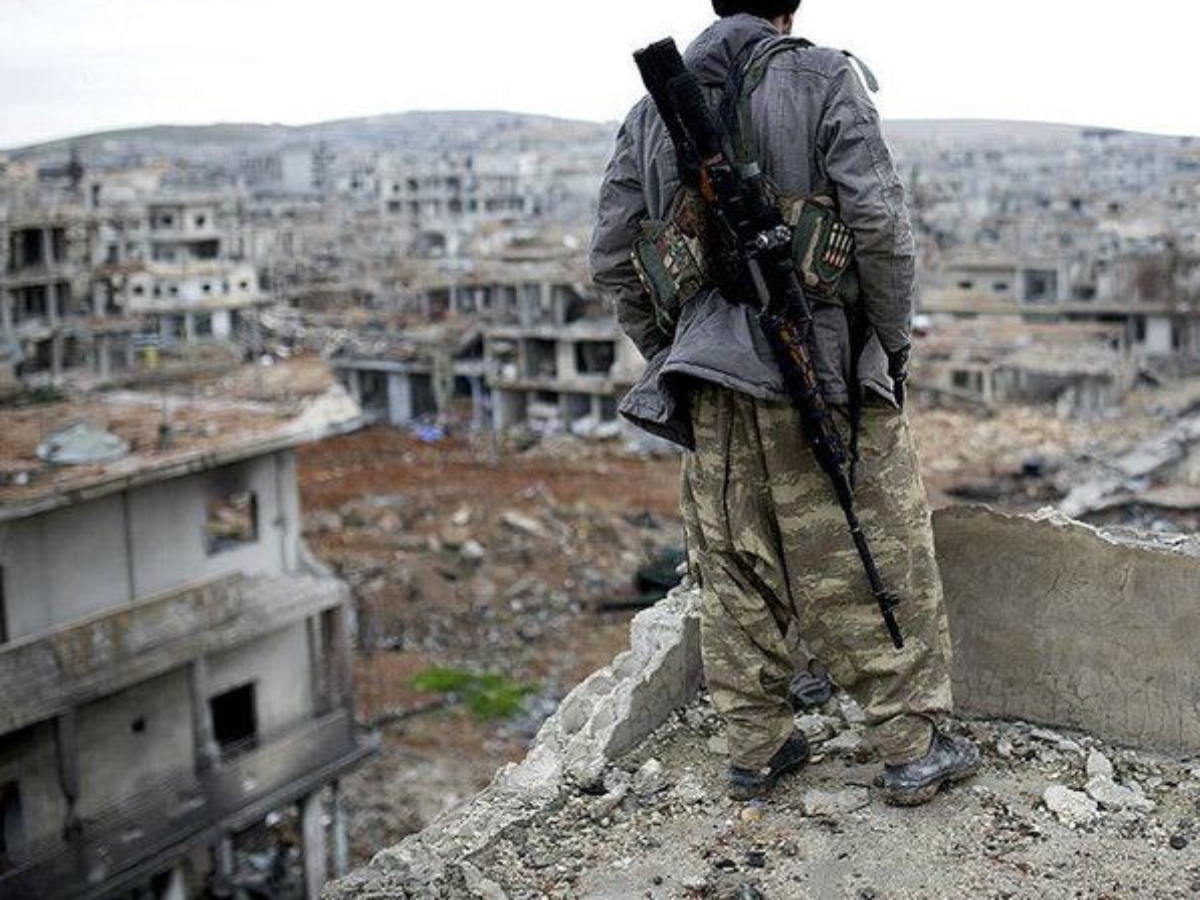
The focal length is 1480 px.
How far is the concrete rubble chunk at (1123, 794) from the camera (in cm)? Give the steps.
Opposite edges: (1084, 784), (1153, 808)
Physical span: about 18.7 cm
Apparent span = sqrt((1153 - 1084)^2 + (808 - 784)^2) = 73 px
Distance = focal length * physical span / apparent span = 1480 * 18.7 / 73 = 379.1 cm
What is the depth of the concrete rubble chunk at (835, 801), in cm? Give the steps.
Opposite edges: (803, 805), (869, 802)
Physical span: about 17.0 cm
Apparent span = sqrt((869 - 803)^2 + (805 - 802)^2) = 66 px
Distance = focal length * physical span / apparent span = 1480 * 17.0 / 66 = 381.2 cm
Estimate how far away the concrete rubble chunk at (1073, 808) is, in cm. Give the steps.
Opposite edges: (1044, 805), (1097, 805)
Physical span: about 13.5 cm
Apparent span = 1097 - 1044 = 53 px
Distance = focal length * physical span / apparent span = 1480 * 13.5 / 53 = 377.0 cm
